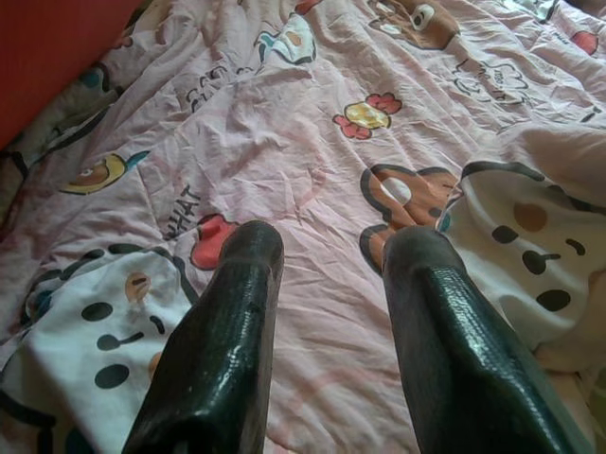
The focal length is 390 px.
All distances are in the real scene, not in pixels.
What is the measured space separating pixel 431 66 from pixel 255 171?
344mm

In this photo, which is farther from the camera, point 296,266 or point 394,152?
point 394,152

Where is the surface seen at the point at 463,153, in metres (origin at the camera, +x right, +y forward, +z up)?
(0.177, 0.436, 0.083)

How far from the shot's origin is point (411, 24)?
0.641 m

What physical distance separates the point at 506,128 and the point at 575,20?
1.247 feet

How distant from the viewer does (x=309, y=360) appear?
0.282m

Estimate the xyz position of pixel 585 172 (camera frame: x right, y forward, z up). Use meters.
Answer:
(0.190, 0.261, 0.037)

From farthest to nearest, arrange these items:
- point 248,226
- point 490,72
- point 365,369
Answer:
point 490,72 → point 365,369 → point 248,226

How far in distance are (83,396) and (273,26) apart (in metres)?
0.530

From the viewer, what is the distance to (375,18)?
644mm

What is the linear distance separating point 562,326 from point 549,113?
1.166 feet

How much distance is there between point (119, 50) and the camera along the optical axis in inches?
19.08

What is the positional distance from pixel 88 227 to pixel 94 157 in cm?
10.5

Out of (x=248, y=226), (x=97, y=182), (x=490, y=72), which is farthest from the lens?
(x=490, y=72)

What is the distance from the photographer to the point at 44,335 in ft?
0.850

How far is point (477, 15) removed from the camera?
0.665 meters

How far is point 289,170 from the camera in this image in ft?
1.309

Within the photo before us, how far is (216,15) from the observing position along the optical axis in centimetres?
56.1

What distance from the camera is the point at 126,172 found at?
1.171ft

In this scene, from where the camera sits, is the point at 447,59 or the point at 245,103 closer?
the point at 245,103

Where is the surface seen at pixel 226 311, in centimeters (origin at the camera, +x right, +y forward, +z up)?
(-1.3, 6.4, -1.4)

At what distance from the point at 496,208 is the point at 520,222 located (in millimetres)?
20

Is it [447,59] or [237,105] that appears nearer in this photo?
[237,105]
